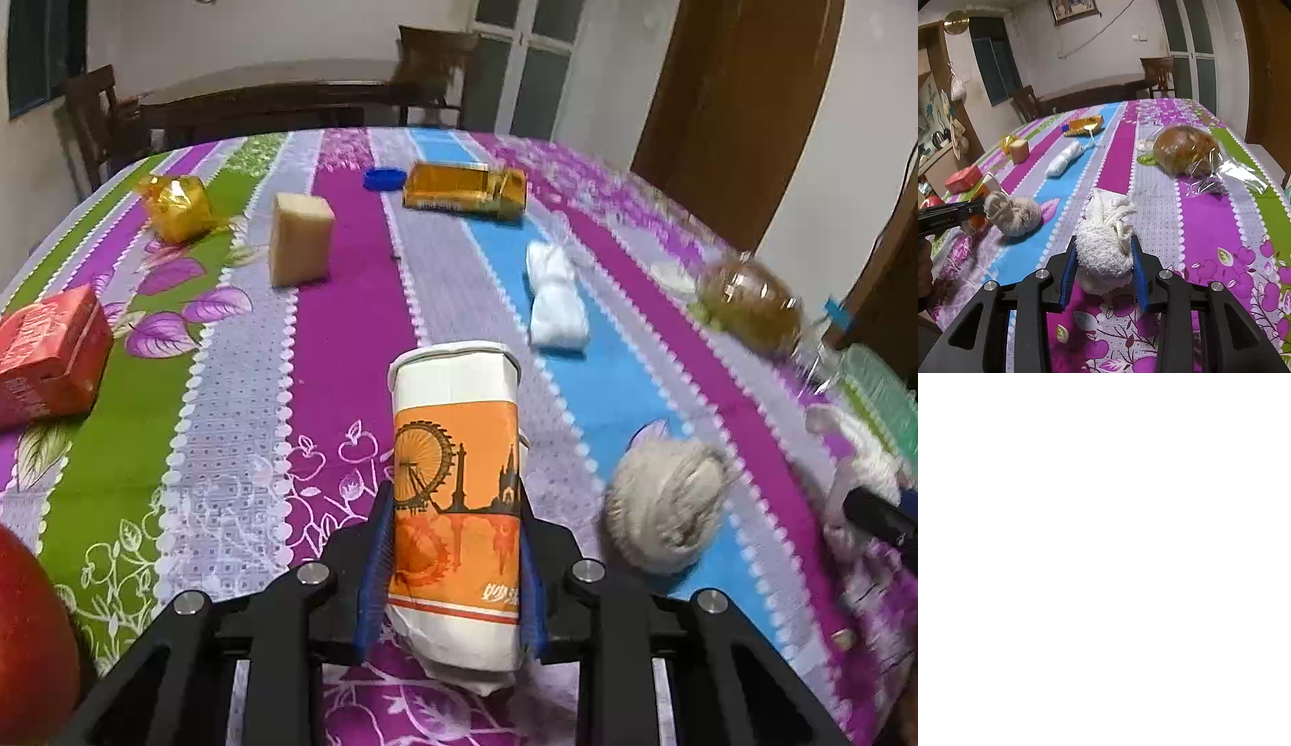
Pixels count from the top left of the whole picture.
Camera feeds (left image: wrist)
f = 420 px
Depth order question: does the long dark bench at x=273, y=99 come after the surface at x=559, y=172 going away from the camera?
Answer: yes
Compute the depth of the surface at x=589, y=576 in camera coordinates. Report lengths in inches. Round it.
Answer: 3 inches
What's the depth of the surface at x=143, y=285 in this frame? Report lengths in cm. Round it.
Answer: 21 centimeters
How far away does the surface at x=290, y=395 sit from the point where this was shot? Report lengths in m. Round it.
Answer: 0.17 meters
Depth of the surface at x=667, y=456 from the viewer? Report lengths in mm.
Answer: 117 millimeters
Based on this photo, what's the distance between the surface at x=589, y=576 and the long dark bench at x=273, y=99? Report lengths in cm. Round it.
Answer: 121 centimeters
